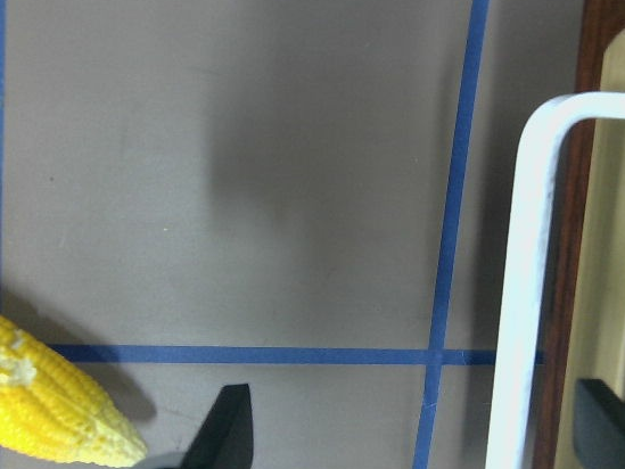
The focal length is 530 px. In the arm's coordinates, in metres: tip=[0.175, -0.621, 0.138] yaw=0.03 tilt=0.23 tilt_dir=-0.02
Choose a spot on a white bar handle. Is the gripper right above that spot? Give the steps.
White bar handle: pixel (550, 122)
Going straight down, the gripper lands at: (331, 273)
Error right in the picture: about 0.041 m
Error up in the picture: about 0.080 m
Picture right, in the arm's axes = (cos(yaw), sin(yaw)) = (cos(0.03), sin(0.03)) = (1.000, 0.030)
Picture up, in the arm's axes = (-sin(yaw), cos(yaw)) = (-0.030, 1.000)
Move = error right * picture right + error up * picture up = 0.041 * (1.000, 0.030) + 0.080 * (-0.030, 1.000) = (0.039, 0.081) m
Goal = tip + move = (0.175, -0.621) + (0.039, 0.081) = (0.214, -0.540) m
Distance to move = sqrt(0.039^2 + 0.081^2) = 0.090 m
Lined up (within 0.02 m)? 0.090 >= 0.02, so no
